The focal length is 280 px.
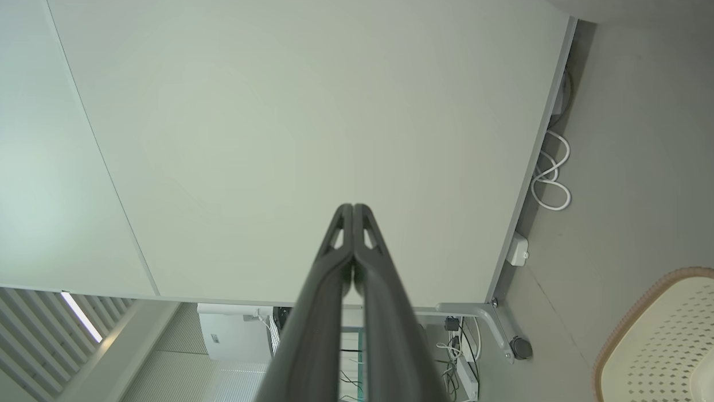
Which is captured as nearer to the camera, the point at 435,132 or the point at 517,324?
the point at 435,132

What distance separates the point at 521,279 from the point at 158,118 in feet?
3.750

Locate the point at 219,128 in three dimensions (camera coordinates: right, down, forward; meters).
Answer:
(-0.346, -0.181, 0.695)

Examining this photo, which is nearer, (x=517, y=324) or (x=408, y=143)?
(x=408, y=143)

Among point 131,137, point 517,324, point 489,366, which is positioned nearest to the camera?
point 131,137

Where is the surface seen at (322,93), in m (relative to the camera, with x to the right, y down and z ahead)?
(-0.082, -0.252, 0.654)

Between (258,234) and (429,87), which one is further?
(258,234)

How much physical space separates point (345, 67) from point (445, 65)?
0.734 ft

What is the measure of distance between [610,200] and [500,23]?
1.435ft

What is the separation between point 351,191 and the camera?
2.562 feet

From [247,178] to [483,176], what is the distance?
64.1 cm

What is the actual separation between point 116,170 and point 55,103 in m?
0.209

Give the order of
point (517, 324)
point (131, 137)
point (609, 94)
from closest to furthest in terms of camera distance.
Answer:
point (609, 94) → point (131, 137) → point (517, 324)

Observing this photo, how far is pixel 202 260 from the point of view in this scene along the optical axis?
0.914 metres

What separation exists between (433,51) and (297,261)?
0.704 m

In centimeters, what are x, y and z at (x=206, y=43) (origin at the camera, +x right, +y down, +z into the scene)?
(-33.3, -34.7, 60.0)

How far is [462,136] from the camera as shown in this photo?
0.700 m

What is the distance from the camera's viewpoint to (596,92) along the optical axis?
601 mm

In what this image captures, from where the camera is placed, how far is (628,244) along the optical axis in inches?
20.58

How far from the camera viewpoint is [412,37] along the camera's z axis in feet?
1.953

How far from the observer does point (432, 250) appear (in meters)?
0.881

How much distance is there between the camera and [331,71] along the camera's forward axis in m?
0.630

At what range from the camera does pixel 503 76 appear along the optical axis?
0.629 m
